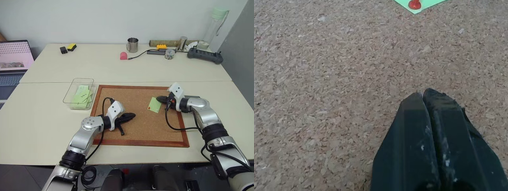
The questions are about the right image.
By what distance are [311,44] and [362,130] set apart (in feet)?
0.18

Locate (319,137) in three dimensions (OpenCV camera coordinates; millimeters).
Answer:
(-22, 16, 99)

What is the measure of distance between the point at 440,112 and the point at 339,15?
0.304 feet

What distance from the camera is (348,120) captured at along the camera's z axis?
103 mm

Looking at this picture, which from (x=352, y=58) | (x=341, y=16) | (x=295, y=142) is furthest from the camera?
(x=341, y=16)

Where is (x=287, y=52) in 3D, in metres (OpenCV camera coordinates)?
(-0.045, -0.021, 0.128)

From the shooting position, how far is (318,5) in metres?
0.15

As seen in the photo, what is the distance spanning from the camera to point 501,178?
0.06 m

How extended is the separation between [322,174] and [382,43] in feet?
0.23

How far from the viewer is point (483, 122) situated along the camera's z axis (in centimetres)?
10.0

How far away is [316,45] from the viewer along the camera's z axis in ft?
0.43

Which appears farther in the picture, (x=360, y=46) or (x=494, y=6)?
(x=494, y=6)

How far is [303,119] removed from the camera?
0.343 feet

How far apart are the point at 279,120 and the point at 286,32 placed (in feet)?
0.18

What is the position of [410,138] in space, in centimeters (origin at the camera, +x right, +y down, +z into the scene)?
(0.8, 1.1, 6.9)

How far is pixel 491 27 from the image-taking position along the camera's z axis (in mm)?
137

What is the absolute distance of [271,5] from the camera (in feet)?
0.50

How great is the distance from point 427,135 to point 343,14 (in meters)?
0.10

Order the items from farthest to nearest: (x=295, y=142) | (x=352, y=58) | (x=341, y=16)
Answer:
(x=341, y=16)
(x=352, y=58)
(x=295, y=142)

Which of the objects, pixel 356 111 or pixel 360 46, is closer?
pixel 356 111

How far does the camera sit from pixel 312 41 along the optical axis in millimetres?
132

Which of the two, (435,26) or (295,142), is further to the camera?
(435,26)

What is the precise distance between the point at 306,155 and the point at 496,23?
0.12 metres
